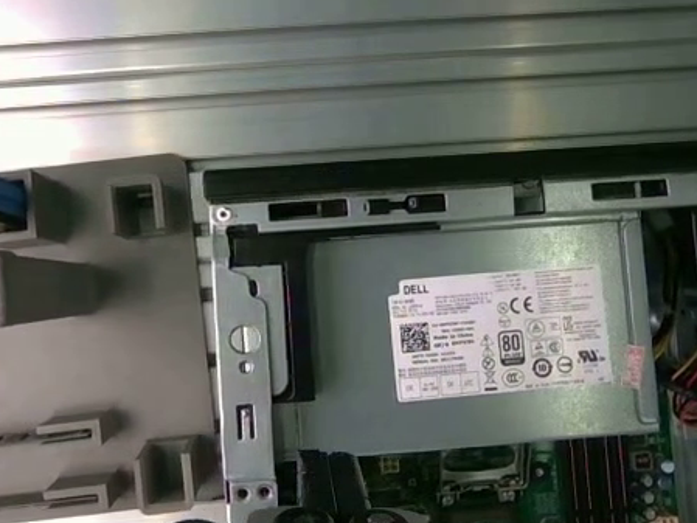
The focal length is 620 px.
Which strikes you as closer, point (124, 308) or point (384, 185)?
point (384, 185)

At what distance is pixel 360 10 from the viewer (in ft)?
1.252

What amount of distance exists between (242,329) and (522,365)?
0.100 m

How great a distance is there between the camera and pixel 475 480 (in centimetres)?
35.7

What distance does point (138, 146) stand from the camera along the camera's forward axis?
1.194 ft

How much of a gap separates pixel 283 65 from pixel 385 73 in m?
0.064

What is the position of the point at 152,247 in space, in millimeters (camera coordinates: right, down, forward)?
(-117, -8, 357)

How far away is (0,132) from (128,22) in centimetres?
10.4

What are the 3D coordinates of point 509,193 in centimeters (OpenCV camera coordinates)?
(5.5, -2.4, 21.5)

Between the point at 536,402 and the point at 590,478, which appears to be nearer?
the point at 536,402

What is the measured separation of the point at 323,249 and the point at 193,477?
0.578ft

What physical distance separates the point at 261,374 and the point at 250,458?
0.027m

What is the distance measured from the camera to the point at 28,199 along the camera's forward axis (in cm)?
31.5

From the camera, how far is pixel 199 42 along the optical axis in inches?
14.55

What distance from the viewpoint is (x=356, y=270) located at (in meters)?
0.217

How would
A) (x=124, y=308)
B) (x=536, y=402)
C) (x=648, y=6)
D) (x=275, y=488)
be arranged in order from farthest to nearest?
1. (x=648, y=6)
2. (x=124, y=308)
3. (x=536, y=402)
4. (x=275, y=488)

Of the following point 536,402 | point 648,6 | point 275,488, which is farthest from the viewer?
point 648,6

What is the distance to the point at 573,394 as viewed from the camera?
22.6 centimetres

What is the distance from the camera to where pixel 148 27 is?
0.366 meters

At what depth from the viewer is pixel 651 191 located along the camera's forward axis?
222 millimetres

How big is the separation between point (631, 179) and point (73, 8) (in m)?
0.329

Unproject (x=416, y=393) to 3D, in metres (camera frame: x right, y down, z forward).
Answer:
(0.023, 0.046, 0.219)

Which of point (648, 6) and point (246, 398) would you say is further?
point (648, 6)
